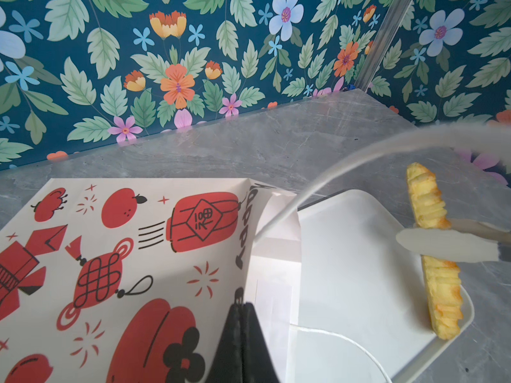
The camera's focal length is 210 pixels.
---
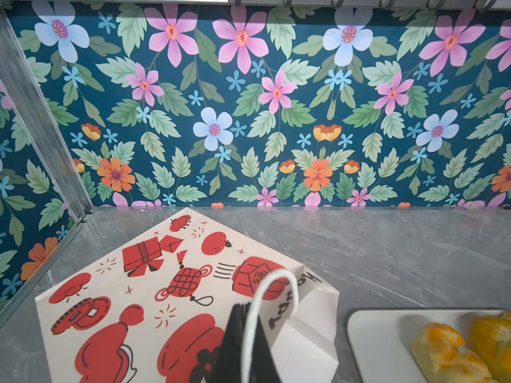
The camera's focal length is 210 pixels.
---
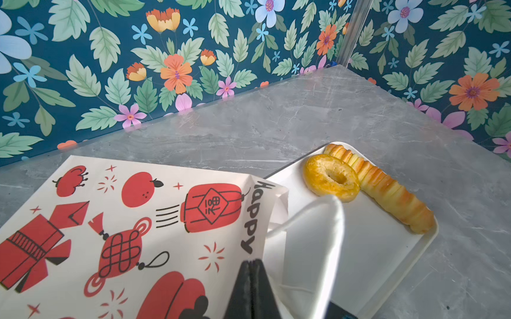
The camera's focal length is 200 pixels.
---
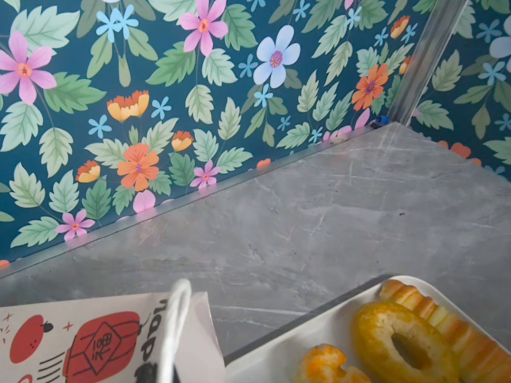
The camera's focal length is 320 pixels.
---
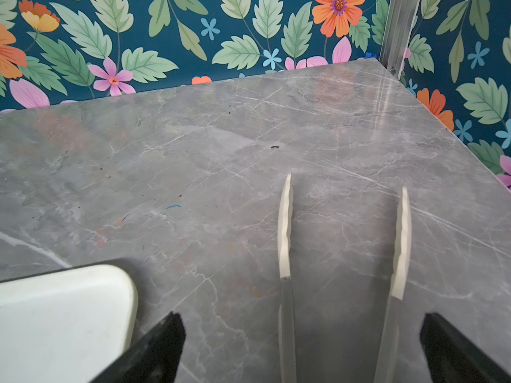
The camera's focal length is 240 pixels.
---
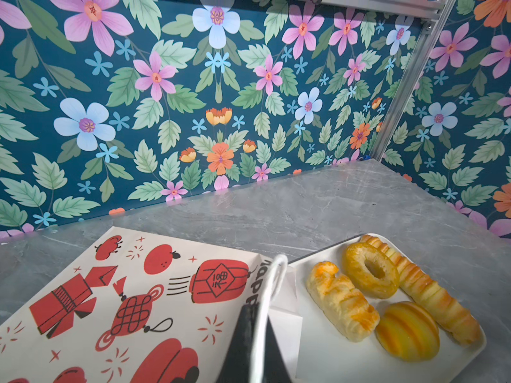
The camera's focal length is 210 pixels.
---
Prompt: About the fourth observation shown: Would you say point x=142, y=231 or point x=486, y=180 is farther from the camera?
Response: point x=486, y=180

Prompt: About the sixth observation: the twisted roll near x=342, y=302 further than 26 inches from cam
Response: No

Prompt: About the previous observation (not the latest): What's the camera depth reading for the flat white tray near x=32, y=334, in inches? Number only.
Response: 7.5

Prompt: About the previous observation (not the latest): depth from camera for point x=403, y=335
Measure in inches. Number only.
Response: 5.7

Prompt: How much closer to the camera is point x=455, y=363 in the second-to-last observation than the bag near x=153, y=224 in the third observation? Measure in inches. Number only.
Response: 4.3

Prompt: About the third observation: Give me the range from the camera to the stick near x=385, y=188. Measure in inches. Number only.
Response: 13.4

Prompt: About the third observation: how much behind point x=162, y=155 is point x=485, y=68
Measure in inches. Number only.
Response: 3.2

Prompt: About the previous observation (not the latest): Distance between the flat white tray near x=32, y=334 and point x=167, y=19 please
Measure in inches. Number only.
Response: 14.6

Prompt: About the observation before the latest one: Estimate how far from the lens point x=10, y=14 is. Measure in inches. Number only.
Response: 14.7

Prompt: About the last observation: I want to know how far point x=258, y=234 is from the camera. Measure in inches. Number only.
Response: 18.0

